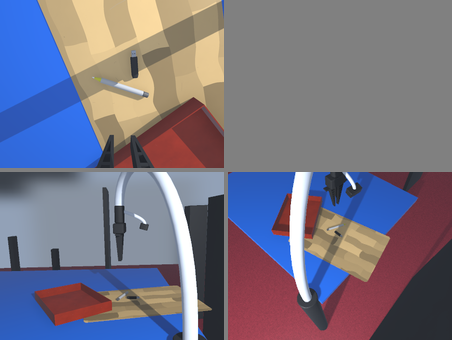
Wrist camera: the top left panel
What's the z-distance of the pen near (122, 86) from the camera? approx. 29.0 cm
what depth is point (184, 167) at approx. 35.2 cm
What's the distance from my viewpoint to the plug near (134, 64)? approx. 27.7 cm
